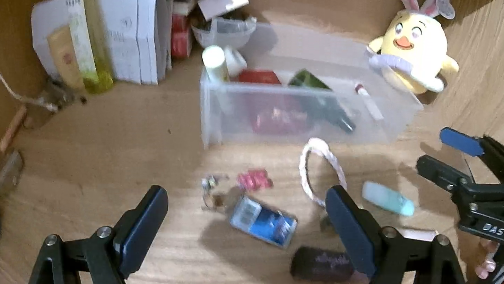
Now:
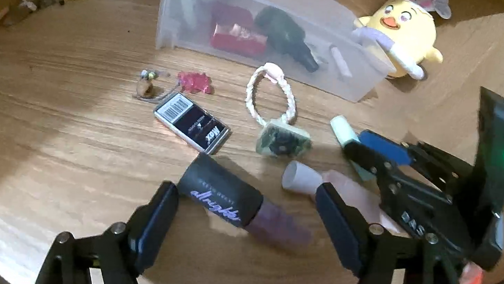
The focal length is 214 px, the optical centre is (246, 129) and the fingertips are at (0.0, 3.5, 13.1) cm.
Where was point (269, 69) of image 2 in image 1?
[315, 145]
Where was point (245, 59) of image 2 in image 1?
[289, 138]
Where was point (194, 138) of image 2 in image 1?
[271, 237]
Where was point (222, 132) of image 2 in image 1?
[292, 225]
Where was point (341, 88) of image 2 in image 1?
[378, 135]
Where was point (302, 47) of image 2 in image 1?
[337, 112]
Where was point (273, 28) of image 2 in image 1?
[309, 100]
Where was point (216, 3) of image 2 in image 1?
[254, 98]
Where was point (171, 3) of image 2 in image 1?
[211, 108]
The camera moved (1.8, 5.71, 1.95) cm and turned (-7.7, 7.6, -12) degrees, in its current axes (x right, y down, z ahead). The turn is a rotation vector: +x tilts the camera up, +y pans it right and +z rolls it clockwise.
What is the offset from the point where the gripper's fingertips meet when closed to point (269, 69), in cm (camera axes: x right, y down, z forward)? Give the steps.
Match in image 1: (315, 145)
Lens distortion: small
With the camera's turn undone = (315, 145) rotated by (7.7, -7.6, 12) degrees = (283, 127)
Shift in y = 127 - 69 = 58 px
Pixels from centre = 127 - 129 = -2 px
Depth = (focal length · move down - pixels from centre · move ahead) / shift = (214 · 5.71 - (-2) · 1.95) / 58 = (1221.94 - (-3.9)) / 58 = 1225.84 / 58 = 21.1 cm
Right of the camera ≈ 2.3 cm
Down from the camera ≈ -6.1 cm
Offset = (right, down, depth) - fingertips = (2.3, -6.1, 21.1) - (0.0, 3.5, 13.1) = (2.3, -9.6, 8.0) cm
Between the fingers? no
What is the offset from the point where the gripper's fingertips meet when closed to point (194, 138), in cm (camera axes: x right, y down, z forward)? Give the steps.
Match in image 1: (271, 237)
Lens distortion: too large to triangulate
Depth ≈ 14.0 cm
Right of the camera = (x - centre x) · depth / focal length = (194 - 246) · 14.0 / 214 = -3.4 cm
Down from the camera = (y - centre y) · depth / focal length = (138 - 129) · 14.0 / 214 = 0.6 cm
Offset = (right, down, depth) - fingertips = (-3.4, 0.6, 14.0) - (0.0, 3.5, 13.1) = (-3.4, -2.9, 0.9) cm
Between the fingers? no
